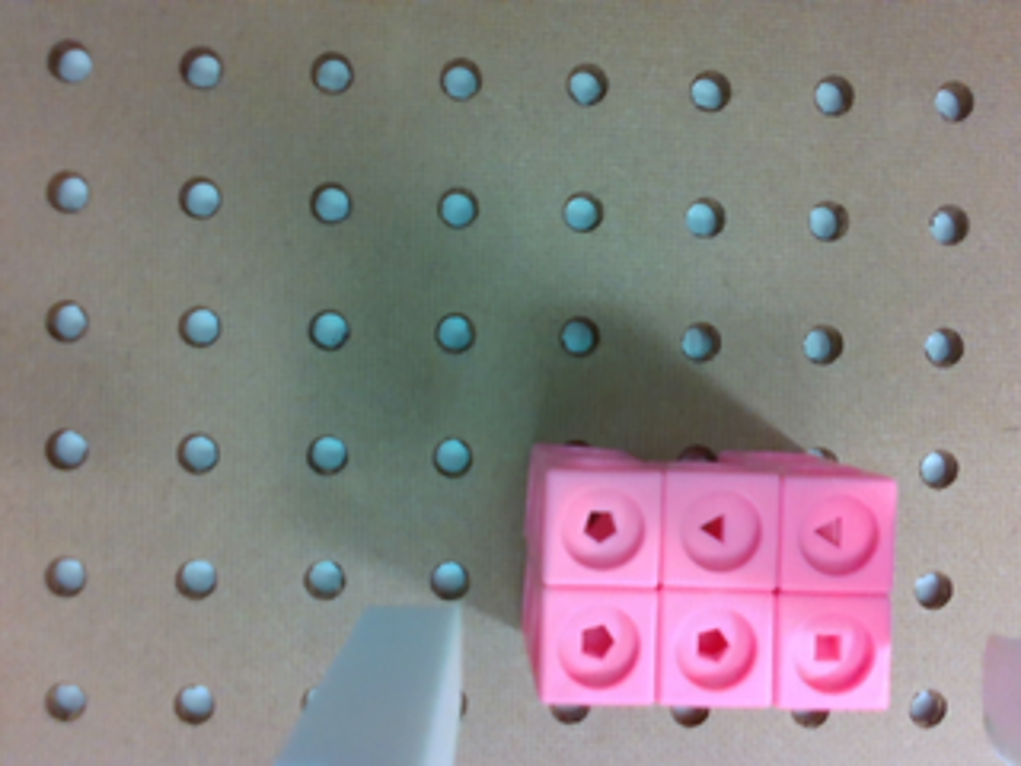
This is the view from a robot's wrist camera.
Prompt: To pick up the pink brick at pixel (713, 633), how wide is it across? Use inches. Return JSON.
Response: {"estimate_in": 0.7}

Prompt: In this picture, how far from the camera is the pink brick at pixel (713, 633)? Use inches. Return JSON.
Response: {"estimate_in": 6.6}

